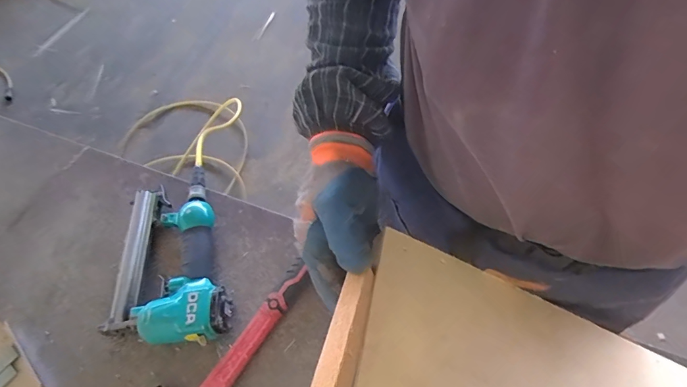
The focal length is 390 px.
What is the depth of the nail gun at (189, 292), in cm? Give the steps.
Edge pixels: (198, 164), (199, 344)
Actual span ≈ 24.4 cm
Span in the image = √((199 - 198)² + (344 - 164)²) = 180 px
Depth = focal length × actual span / span in the image = 390 × 24.4 / 180 = 52.9 cm
